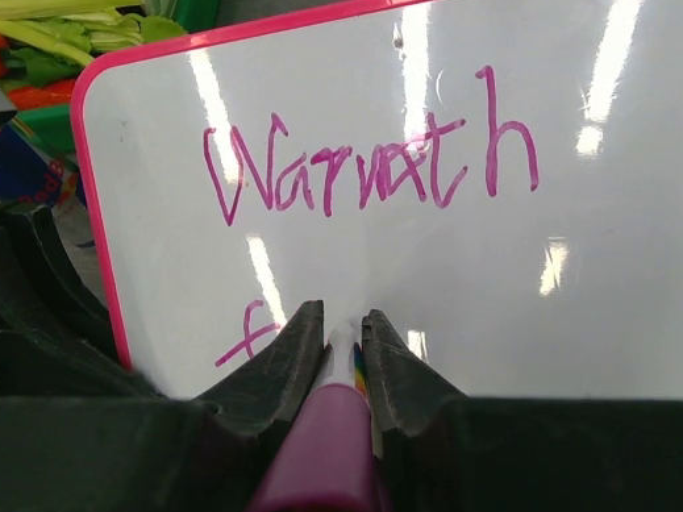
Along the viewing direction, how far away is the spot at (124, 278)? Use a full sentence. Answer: The z-distance from the camera to the spot at (124, 278) is 0.230 m.
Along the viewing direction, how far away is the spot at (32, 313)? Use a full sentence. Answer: The z-distance from the camera to the spot at (32, 313) is 0.204 m.
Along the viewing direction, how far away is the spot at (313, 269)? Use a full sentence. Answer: The z-distance from the camera to the spot at (313, 269) is 0.206 m.
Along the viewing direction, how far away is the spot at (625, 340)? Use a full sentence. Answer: The z-distance from the camera to the spot at (625, 340) is 0.177 m.
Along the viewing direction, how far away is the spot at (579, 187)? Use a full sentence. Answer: The z-distance from the camera to the spot at (579, 187) is 0.175 m.
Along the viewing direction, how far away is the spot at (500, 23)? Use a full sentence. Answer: The z-distance from the camera to the spot at (500, 23) is 0.172 m.
